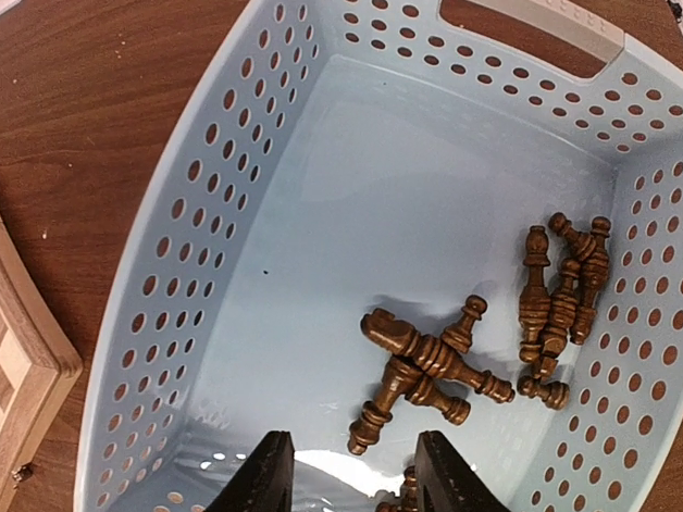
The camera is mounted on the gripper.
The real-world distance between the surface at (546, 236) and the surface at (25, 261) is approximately 34.0 cm.
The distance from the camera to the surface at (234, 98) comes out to 12.8 cm.
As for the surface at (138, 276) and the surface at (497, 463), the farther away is the surface at (497, 463).
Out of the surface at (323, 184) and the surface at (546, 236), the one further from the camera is the surface at (323, 184).
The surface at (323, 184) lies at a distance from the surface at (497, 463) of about 17.9 cm.
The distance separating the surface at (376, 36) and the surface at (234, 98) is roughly 8.7 cm.
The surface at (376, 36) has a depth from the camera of 16.5 cm.
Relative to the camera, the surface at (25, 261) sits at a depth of 20.5 cm.
